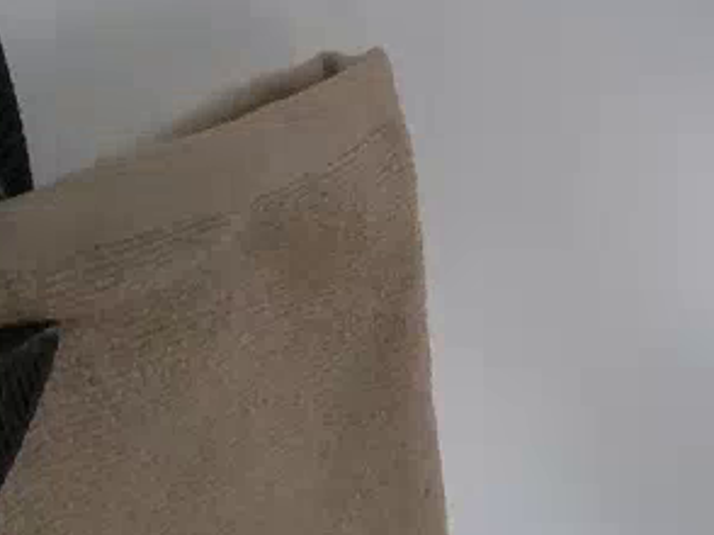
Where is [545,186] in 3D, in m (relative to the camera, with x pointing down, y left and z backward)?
(-0.028, -0.064, -0.325)

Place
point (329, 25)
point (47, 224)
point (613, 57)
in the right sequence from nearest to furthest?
point (47, 224)
point (329, 25)
point (613, 57)

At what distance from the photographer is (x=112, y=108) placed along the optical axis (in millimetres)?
211

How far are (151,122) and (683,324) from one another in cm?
27.7

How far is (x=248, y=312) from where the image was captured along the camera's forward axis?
0.245m

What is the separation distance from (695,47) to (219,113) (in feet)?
0.751

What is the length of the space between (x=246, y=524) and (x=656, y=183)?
21.3 cm

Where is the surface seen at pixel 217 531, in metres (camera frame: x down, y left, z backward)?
(0.070, 0.037, -0.254)

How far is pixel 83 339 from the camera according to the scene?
21.5 centimetres

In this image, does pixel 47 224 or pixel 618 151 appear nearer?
pixel 47 224

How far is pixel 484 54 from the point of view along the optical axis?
0.950ft

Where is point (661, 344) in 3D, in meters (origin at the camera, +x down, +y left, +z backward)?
(0.032, -0.129, -0.402)

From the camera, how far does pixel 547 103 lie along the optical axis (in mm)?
316

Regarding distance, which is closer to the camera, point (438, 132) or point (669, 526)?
point (438, 132)

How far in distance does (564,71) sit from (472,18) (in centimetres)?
5.2

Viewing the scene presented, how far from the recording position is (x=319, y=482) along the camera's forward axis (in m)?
0.274

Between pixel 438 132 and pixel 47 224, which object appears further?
pixel 438 132

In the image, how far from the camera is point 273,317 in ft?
0.824

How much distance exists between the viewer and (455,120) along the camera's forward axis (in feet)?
0.939

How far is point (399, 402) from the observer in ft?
0.942

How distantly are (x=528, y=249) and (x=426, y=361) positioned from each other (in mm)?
60

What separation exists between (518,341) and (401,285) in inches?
2.83

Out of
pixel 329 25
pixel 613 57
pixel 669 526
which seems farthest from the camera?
pixel 669 526
